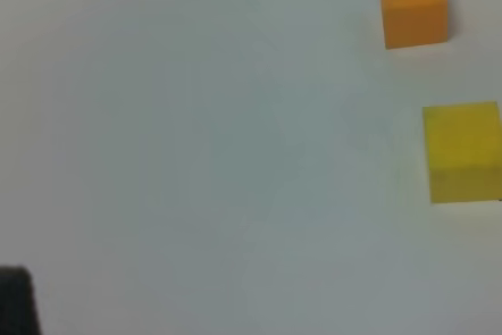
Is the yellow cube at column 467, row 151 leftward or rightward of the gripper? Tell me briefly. Right, as far as I can tell.
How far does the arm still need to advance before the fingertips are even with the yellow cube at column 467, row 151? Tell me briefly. Around 22.7 cm to go.
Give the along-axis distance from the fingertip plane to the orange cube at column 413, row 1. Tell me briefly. Close to 32.6 cm.
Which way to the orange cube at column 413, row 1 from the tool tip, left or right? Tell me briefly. Pretty sure it's right.
